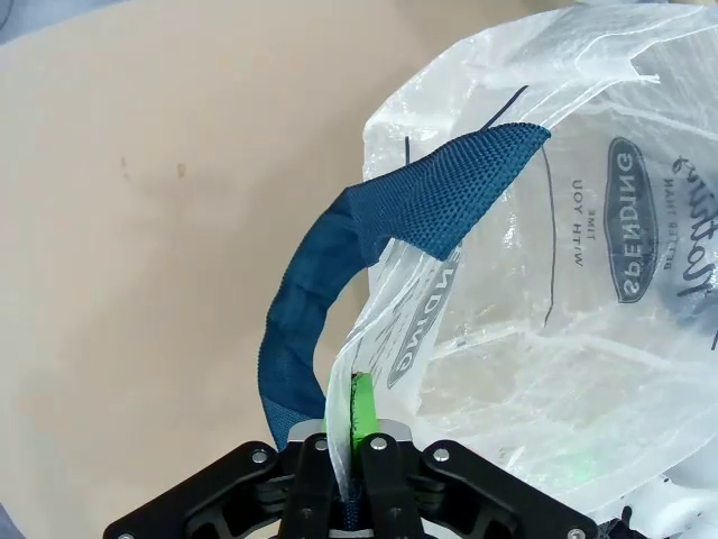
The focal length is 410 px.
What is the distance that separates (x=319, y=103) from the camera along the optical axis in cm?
34.5

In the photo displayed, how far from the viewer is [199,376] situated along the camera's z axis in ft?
1.169

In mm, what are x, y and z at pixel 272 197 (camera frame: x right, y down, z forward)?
(-76, -69, 349)

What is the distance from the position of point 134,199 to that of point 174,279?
0.268 ft

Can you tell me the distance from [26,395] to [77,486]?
0.121 meters

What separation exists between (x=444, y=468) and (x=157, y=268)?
32.0 centimetres

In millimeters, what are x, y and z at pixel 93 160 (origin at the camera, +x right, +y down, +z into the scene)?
(-242, -105, 306)

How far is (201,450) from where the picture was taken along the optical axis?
0.367 meters

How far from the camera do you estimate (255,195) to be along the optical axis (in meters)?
0.345

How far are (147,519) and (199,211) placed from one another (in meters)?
0.303

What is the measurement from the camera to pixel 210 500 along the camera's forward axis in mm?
79

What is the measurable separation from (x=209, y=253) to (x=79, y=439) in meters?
0.256

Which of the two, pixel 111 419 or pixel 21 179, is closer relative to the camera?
pixel 21 179

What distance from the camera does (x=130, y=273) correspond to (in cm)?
32.9

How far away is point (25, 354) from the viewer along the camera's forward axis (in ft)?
1.019

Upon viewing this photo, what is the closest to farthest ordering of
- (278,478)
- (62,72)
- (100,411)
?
1. (278,478)
2. (62,72)
3. (100,411)

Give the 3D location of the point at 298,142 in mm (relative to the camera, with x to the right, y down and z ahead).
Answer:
(-53, -119, 346)

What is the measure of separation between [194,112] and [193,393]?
0.260m

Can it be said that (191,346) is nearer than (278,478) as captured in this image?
No

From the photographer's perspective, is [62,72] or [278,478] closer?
[278,478]

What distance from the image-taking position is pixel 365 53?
34.6 centimetres

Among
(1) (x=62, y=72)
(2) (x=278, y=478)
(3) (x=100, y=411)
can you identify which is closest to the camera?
(2) (x=278, y=478)

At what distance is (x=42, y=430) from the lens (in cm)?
32.3
